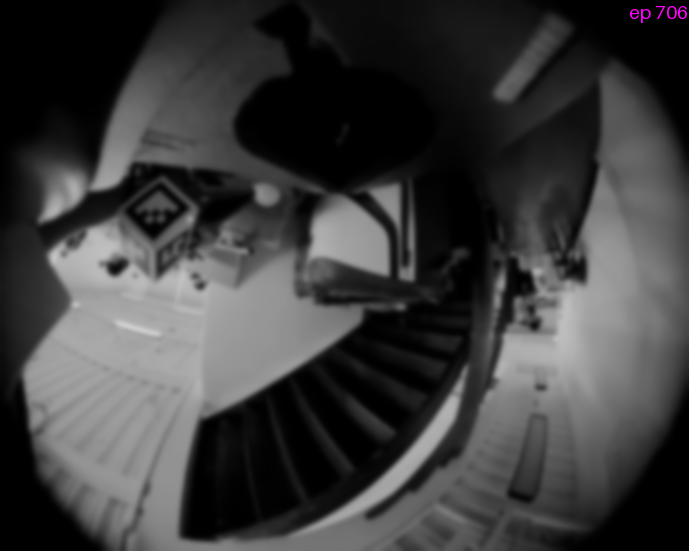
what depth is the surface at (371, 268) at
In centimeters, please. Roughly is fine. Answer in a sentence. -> Along the camera's viewing axis, the surface at (371, 268) is 55 cm out.
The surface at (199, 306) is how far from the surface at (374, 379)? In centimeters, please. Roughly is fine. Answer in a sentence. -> The surface at (374, 379) and the surface at (199, 306) sit about 515 cm from each other.
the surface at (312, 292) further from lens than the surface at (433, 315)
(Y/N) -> N
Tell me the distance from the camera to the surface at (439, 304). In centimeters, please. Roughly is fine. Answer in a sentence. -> The surface at (439, 304) has a depth from the camera of 161 cm.
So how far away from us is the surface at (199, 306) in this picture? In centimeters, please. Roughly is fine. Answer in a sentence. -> The surface at (199, 306) sits 377 cm from the camera.
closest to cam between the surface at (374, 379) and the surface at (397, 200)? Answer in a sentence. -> Checking the surface at (374, 379) against the surface at (397, 200), the one with less depth is the surface at (397, 200).
